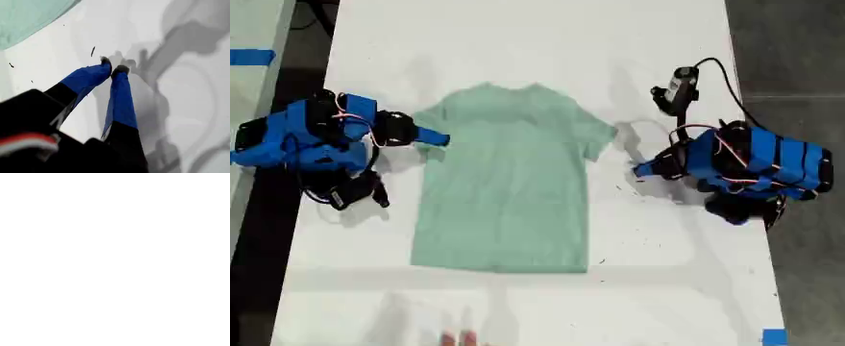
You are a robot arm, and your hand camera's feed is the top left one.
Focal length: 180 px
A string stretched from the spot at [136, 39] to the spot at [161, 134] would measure 8.0 centimeters.
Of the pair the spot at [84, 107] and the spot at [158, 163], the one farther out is the spot at [84, 107].
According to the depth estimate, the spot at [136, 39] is 13.7 centimeters from the camera.
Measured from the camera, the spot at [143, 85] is 14.4 centimeters away.
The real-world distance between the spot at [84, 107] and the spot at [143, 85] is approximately 7.8 centimeters.
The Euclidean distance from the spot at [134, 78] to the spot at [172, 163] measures 7.8 centimeters.
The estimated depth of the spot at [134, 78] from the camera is 14.6 centimeters.
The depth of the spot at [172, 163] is 14.8 centimeters.
